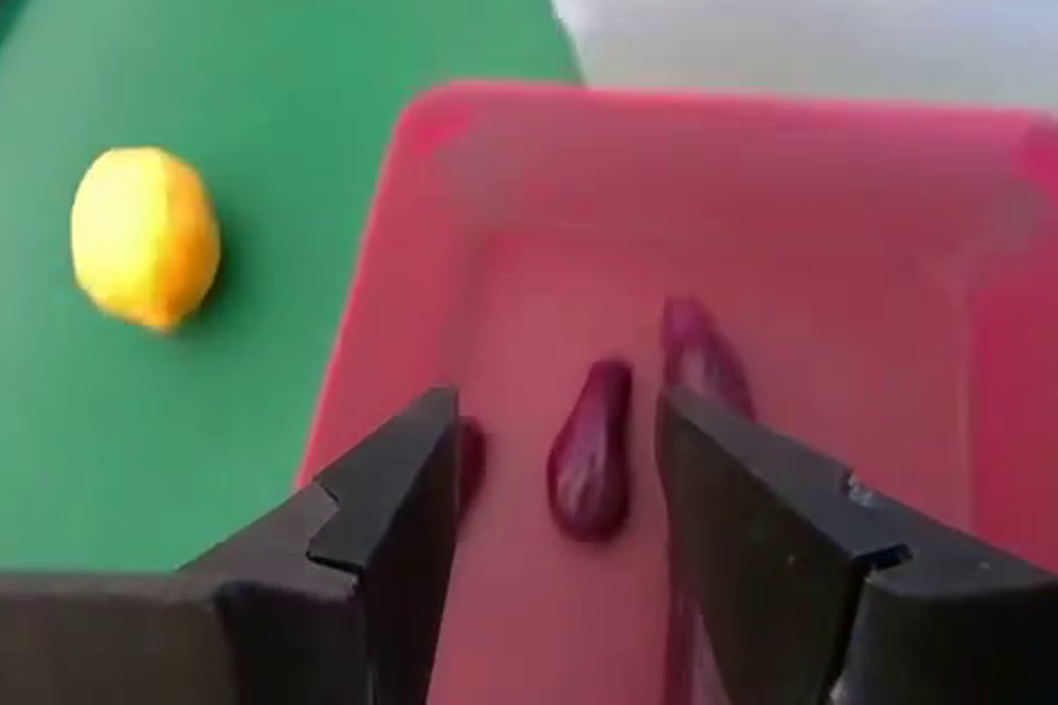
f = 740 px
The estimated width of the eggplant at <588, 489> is 2.2 cm.
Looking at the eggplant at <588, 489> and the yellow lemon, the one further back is the yellow lemon.
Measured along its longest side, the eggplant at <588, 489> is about 5.4 cm.
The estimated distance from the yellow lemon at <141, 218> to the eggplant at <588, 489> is 17.6 cm.
